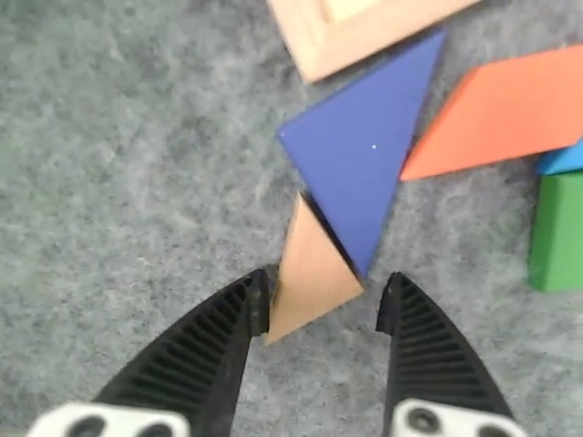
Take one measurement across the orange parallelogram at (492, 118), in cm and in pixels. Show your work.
Physical span ≈ 2.5 cm
Edge pixels: (482, 66), (501, 159)
Span in pixels = √((501 − 482)² + (159 − 66)²) = 95 px
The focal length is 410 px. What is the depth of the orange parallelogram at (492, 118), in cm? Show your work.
Depth = focal length × physical span / span in pixels = 410 × 2.5 / 95 = 10.8 cm
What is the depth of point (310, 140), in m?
0.104
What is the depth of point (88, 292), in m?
0.120
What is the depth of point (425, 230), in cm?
12.4
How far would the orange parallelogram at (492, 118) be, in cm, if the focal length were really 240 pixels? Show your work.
Depth = focal length × physical span / span in pixels = 240 × 2.5 / 95 = 6.3 cm
